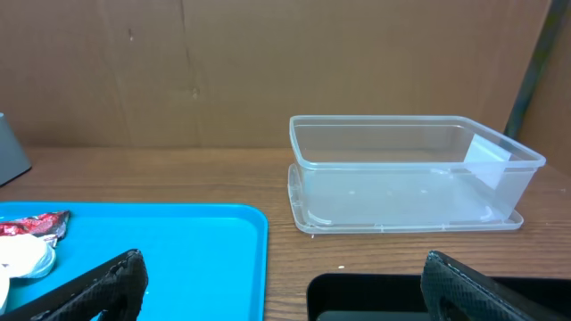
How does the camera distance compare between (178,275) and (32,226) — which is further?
(32,226)

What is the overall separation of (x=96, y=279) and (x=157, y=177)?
1.562 feet

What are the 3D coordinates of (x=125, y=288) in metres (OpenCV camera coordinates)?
(-0.046, 0.037, 0.083)

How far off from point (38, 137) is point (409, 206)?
0.74 meters

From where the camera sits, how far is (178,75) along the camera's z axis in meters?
0.56

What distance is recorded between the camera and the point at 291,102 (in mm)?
592

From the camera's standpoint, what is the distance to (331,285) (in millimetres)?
268

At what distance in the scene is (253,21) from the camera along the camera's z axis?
1.701 feet

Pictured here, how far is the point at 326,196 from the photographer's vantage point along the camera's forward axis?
1.198 feet

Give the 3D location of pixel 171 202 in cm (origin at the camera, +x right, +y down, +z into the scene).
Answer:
(-17.2, 6.7, 44.6)

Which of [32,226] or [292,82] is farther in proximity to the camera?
[292,82]

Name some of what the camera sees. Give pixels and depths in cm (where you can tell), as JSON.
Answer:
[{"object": "clear tub", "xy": [402, 178]}, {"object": "red wrapper", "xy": [32, 222], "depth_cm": 36.4}]

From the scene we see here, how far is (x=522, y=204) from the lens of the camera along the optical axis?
0.45m

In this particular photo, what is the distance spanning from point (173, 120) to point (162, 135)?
0.04m

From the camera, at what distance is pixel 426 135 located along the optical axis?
51.3cm

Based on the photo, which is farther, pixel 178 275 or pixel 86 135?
pixel 86 135

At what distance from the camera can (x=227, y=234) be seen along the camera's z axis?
0.38m

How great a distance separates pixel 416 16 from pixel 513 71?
240 millimetres
